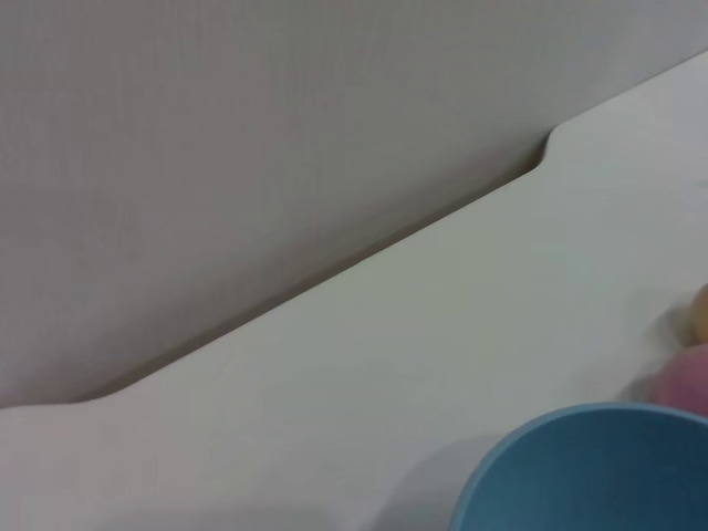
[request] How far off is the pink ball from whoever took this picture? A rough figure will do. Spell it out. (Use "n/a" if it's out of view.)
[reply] thirty centimetres
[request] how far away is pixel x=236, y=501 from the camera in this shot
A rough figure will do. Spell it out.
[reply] twenty-seven centimetres
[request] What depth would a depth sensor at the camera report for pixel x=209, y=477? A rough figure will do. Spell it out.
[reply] twenty-eight centimetres
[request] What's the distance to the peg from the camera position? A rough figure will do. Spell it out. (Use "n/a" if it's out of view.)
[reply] n/a
